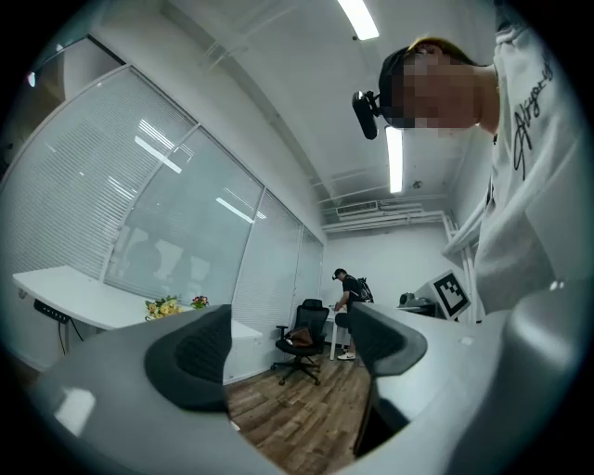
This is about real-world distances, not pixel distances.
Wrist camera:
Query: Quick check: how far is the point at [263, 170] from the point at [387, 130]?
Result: 1.62 m
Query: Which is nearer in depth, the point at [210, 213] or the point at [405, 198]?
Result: the point at [210, 213]
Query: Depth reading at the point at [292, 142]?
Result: 2.26 m
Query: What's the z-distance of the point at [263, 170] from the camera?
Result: 1.78 m
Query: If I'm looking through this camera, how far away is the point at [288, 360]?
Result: 1.78 m
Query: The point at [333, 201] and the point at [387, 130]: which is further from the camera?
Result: the point at [333, 201]
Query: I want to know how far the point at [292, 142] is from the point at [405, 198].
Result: 2.60 m
